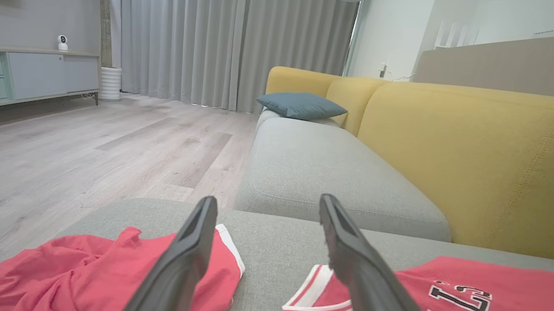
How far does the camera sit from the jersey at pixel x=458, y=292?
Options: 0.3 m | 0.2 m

0.3 m

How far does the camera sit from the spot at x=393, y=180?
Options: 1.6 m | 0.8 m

0.8 m

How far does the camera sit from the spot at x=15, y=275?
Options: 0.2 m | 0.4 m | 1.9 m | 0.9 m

0.2 m

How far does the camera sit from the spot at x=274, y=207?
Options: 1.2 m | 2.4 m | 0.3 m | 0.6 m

0.6 m

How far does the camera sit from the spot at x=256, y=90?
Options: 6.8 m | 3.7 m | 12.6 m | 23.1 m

3.7 m

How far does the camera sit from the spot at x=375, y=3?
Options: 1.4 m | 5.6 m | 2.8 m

2.8 m

